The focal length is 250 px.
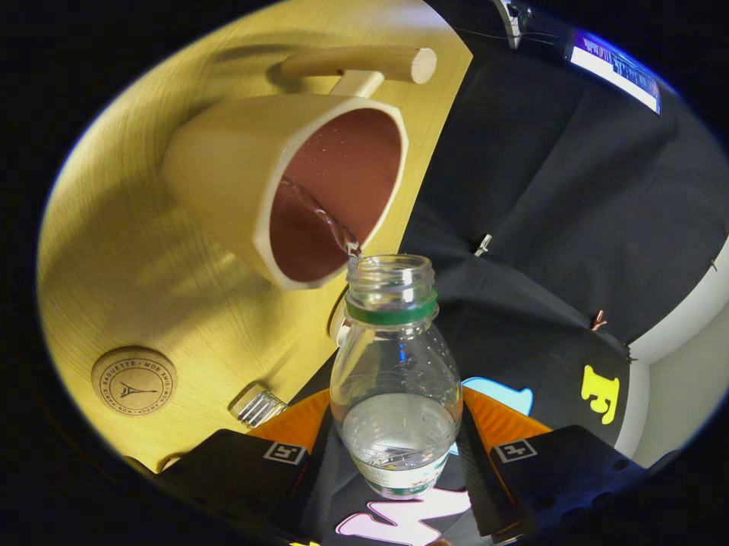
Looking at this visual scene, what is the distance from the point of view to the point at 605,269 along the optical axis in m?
0.693

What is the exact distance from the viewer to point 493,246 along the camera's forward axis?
96.9 centimetres

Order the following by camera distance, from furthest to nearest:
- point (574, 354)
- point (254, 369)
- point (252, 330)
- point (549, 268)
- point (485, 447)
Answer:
point (549, 268)
point (574, 354)
point (254, 369)
point (252, 330)
point (485, 447)

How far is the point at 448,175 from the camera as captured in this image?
92.6 cm

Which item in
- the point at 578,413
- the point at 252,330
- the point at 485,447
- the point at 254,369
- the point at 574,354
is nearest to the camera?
the point at 485,447

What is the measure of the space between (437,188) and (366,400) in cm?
106.4

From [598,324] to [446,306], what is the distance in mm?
850

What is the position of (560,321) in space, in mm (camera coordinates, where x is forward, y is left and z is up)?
(799, -822, -236)

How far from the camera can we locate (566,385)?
1.862 feet

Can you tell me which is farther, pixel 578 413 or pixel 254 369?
pixel 578 413

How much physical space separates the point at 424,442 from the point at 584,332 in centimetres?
119.3

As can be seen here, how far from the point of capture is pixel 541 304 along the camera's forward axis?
2.793 ft

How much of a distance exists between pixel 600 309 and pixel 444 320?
33.28 inches

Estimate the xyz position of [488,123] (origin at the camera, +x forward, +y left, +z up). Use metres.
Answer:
(0.700, -0.442, 0.677)

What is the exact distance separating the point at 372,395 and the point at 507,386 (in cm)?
70.3

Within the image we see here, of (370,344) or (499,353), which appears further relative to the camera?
(499,353)

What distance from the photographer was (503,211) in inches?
34.50

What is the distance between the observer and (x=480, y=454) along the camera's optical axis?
6.0cm

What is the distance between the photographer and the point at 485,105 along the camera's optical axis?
0.660 metres

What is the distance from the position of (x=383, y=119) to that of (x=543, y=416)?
0.877 metres

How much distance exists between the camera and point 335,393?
10.1cm

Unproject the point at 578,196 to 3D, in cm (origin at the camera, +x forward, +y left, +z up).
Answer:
(65.5, -80.8, 36.3)
